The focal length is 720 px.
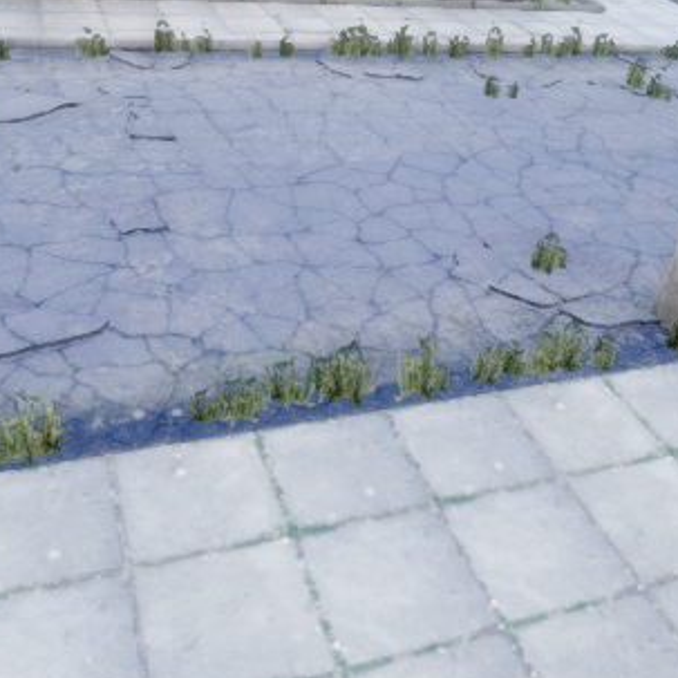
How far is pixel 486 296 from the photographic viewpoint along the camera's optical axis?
6976 millimetres

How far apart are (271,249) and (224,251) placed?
46cm

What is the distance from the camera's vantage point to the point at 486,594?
412 centimetres

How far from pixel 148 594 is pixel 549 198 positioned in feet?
22.7

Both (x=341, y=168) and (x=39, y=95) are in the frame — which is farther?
(x=39, y=95)

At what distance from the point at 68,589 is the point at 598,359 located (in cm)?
451

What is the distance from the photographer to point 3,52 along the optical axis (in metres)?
11.1

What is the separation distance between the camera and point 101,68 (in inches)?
445

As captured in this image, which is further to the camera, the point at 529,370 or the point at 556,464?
the point at 529,370

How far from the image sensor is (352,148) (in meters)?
9.68

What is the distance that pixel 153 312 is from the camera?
6315 mm

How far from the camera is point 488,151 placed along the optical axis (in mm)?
10041

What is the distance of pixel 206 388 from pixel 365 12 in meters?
12.1

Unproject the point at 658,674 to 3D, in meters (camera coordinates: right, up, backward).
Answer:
(1.82, -1.90, -3.73)

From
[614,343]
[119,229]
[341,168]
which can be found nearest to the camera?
[614,343]

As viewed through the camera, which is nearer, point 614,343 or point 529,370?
point 529,370

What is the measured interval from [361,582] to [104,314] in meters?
3.39

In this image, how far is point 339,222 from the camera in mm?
7974

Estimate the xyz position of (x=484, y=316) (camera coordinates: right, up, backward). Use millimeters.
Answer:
(1353, 169, -6680)

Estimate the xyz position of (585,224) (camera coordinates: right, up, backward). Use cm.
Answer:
(285, 125, -845)

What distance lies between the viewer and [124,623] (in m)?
3.81

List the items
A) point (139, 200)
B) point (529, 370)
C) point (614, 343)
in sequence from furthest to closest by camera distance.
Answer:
point (139, 200)
point (614, 343)
point (529, 370)

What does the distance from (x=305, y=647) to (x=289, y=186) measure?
5916 mm
